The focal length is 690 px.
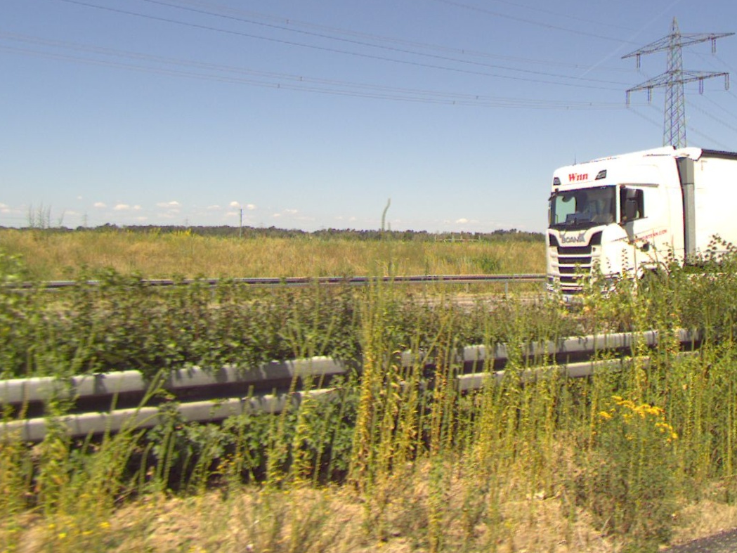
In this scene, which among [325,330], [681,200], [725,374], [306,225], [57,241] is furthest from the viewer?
[306,225]

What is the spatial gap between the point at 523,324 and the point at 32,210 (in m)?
24.5

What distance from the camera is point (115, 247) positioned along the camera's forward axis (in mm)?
25287

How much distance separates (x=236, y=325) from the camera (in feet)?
13.2

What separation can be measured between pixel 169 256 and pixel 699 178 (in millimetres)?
17748

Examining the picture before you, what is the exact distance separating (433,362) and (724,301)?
3.06 metres

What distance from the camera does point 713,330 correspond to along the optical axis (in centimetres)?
577

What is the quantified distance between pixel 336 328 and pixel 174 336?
920 millimetres

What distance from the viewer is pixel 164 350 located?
3.72 m

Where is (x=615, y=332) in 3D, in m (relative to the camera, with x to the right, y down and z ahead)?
(1.88, 0.41, 5.22)

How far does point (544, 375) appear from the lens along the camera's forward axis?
486 centimetres

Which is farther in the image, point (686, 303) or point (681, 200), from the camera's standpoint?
point (681, 200)

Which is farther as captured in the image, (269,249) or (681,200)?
(269,249)

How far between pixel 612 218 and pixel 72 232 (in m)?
19.4

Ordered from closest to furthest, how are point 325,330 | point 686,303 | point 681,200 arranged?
point 325,330 < point 686,303 < point 681,200

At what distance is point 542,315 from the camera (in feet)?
16.8

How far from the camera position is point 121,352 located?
3.67 m

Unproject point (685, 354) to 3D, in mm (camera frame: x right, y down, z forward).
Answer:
(2495, 590, 5377)

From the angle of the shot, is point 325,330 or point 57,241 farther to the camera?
point 57,241

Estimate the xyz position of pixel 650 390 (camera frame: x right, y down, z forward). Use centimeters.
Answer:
(198, 76, 481)

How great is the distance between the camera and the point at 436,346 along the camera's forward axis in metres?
4.29

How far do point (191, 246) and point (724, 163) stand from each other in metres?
18.3

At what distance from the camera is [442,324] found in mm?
4423
